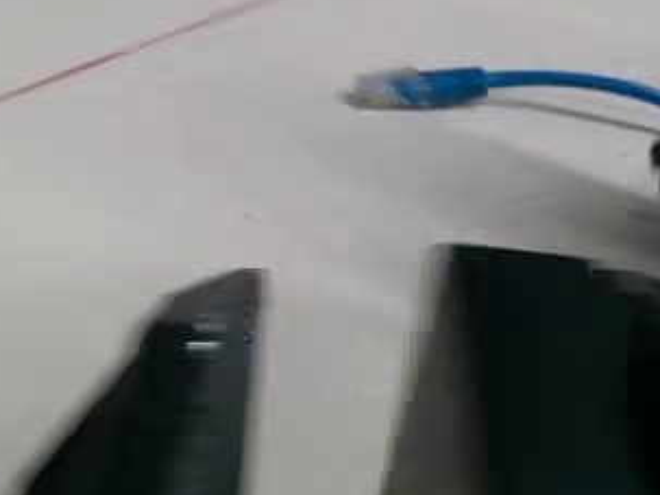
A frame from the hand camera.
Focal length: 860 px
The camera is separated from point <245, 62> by 26 centimetres.
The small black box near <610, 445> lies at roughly 7 centimetres from the camera.
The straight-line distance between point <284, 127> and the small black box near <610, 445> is 16 centimetres.
